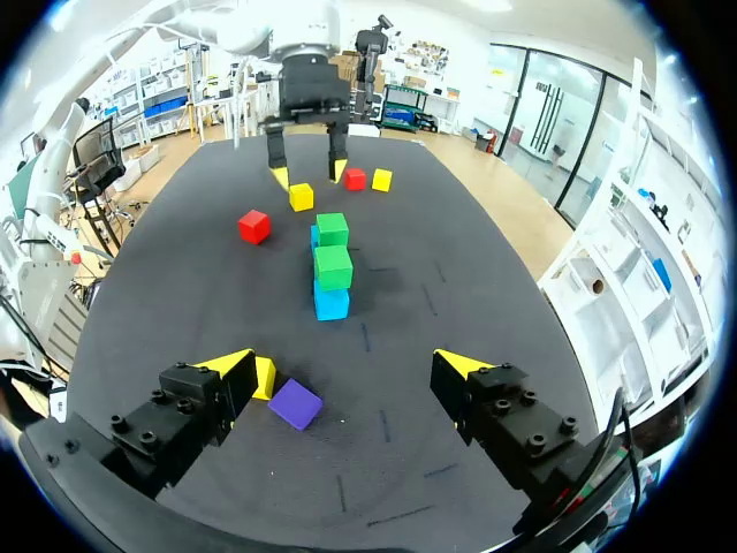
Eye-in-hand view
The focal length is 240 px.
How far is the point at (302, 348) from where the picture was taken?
approximately 8.6 in
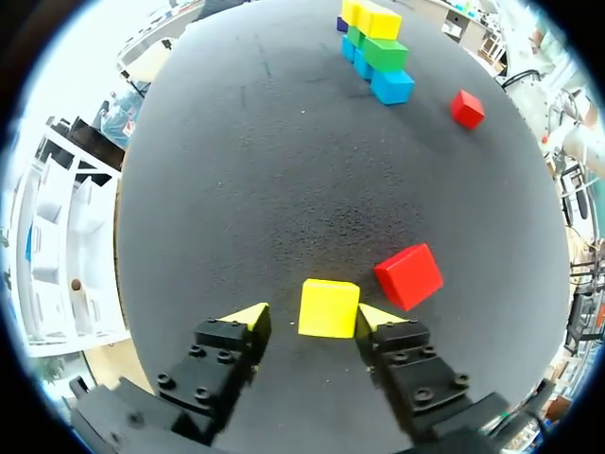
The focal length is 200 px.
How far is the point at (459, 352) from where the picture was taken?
approximately 4.5 in
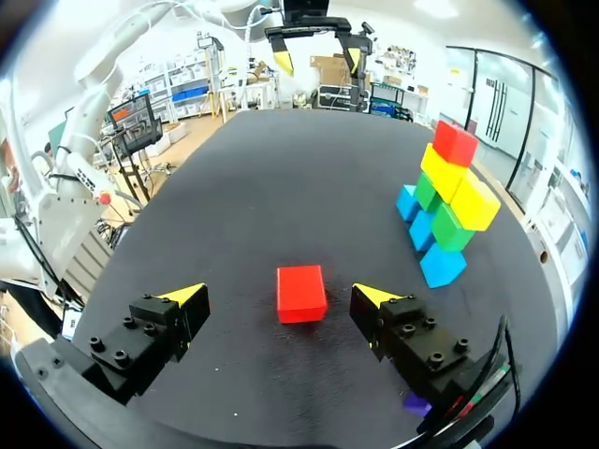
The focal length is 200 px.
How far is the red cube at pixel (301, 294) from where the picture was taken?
approximately 4.3 in
